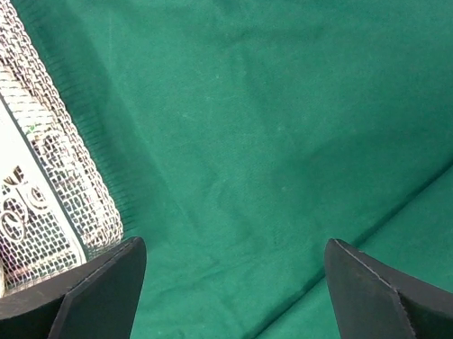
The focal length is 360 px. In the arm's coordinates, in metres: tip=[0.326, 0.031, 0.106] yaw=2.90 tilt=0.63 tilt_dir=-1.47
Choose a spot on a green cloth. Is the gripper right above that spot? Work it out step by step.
Green cloth: at (261, 120)
Spot straight below the gripper: (264, 183)
Error right in the image ≈ -0.003 m
Error up in the image ≈ 0.043 m
Image right, in the arm's axes = (cos(yaw), sin(yaw)) = (cos(2.90), sin(2.90)) = (-0.971, 0.239)
Image up, in the arm's axes = (-sin(yaw), cos(yaw)) = (-0.239, -0.971)
Move = error right × image right + error up × image up = -0.003 × (-0.971, 0.239) + 0.043 × (-0.239, -0.971) = (-0.007, -0.042) m
New position = tip + move = (0.326, 0.031) + (-0.007, -0.042) = (0.319, -0.011) m
Distance to move = √((-0.007)² + (-0.042)²) = 0.043 m
Lined up (within 0.02 m)? 0.043 ≥ 0.02, so no
